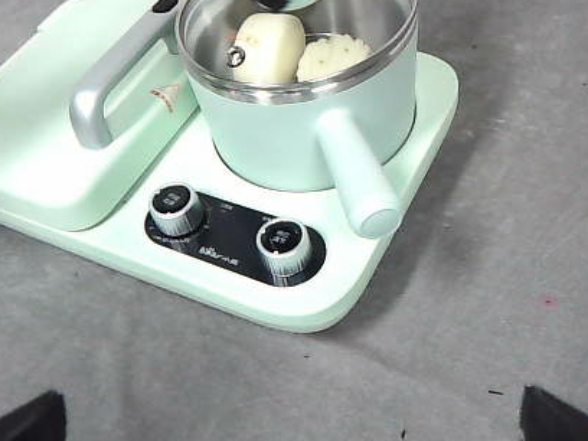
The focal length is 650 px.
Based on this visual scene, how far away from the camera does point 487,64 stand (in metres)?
0.585

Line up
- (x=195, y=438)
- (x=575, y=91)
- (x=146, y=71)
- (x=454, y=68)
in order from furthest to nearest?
(x=454, y=68), (x=575, y=91), (x=146, y=71), (x=195, y=438)

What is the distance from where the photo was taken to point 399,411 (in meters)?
0.396

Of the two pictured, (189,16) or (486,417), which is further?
(189,16)

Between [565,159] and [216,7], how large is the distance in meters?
0.283

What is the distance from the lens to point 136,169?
0.467m

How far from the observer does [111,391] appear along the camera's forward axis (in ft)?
1.422

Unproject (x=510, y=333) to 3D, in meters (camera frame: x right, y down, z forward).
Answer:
(0.140, 0.073, 0.417)

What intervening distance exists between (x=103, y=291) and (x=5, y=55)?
0.363m

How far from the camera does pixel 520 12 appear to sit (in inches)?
24.58

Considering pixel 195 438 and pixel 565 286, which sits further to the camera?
pixel 565 286

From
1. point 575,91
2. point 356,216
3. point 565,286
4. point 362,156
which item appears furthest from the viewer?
point 575,91

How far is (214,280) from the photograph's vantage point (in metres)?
0.414

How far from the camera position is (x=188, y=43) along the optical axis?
0.426 meters

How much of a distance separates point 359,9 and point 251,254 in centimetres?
18.2

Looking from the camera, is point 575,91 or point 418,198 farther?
point 575,91

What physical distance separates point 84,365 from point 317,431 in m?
0.173

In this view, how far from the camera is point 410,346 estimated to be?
423mm

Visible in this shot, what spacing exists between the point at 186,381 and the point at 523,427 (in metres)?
0.338

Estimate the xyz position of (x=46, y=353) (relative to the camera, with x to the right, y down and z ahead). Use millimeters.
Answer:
(-176, 95, 460)

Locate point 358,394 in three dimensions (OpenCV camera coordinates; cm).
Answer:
(4.1, 11.0, 40.6)

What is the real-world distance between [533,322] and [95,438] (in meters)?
0.293

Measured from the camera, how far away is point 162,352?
0.447 meters
